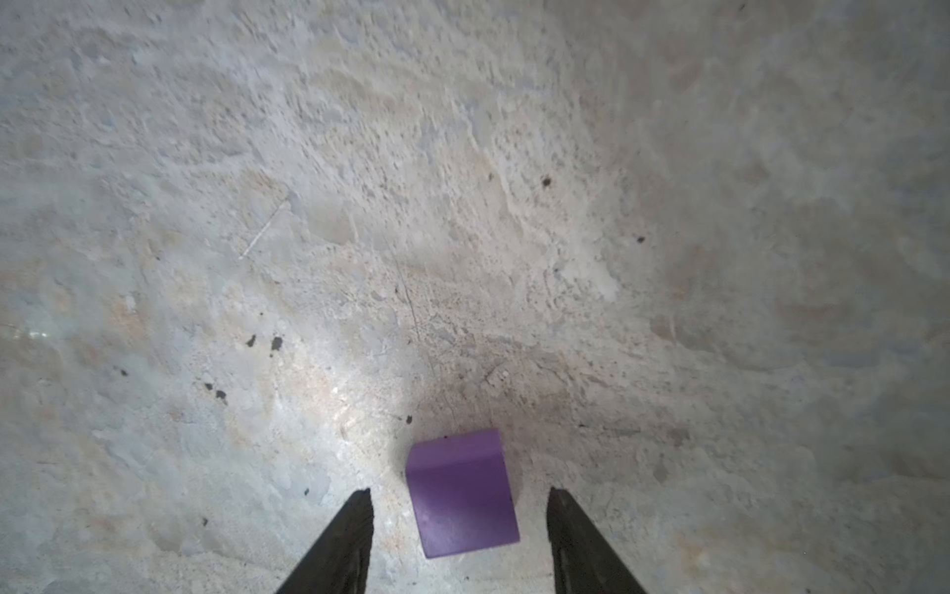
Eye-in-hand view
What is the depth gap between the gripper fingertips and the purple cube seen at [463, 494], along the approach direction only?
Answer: 0.5 centimetres
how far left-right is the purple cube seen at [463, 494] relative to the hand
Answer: 0.3 centimetres to the right
